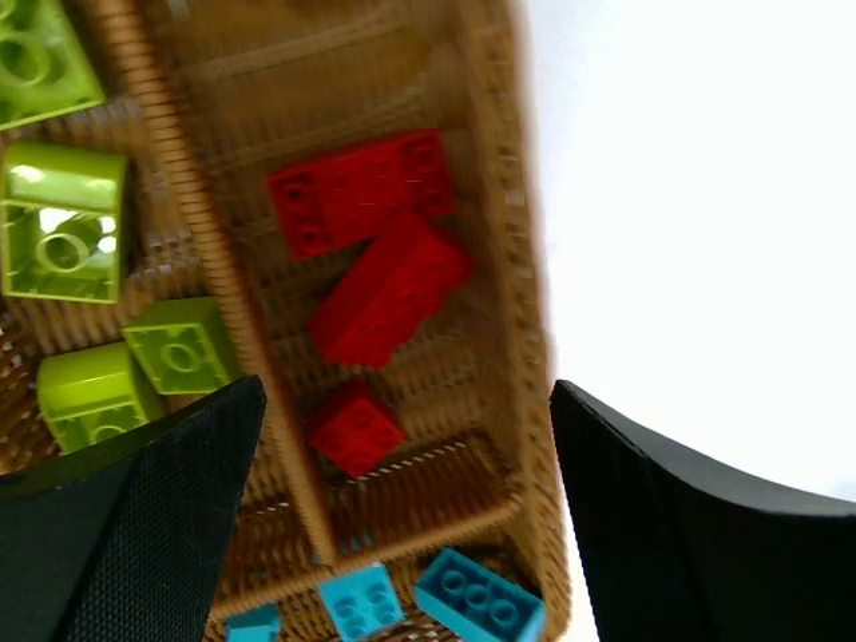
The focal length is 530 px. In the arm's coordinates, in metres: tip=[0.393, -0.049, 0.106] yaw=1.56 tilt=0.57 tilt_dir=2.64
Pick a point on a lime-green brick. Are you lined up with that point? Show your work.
Lime-green brick: pixel (96, 395)
Going straight down, the gripper lands at: (370, 320)
Error right in the picture ≈ -0.102 m
Error up in the picture ≈ -0.026 m
Picture right, in the arm's axes = (cos(yaw), sin(yaw)) = (cos(1.56), sin(1.56)) = (0.011, 1.000)
Picture up, in the arm's axes = (-sin(yaw), cos(yaw)) = (-1.000, 0.011)
Move = error right × picture right + error up × picture up = -0.102 × (0.011, 1.000) + (-0.026) × (-1.000, 0.011) = (0.025, -0.102) m
Goal = tip + move = (0.393, -0.049) + (0.025, -0.102) = (0.418, -0.151) m
Length of the move = √(0.025² + (-0.102)²) = 0.105 m
Lined up (within 0.02 m)? 0.105 ≥ 0.02, so no
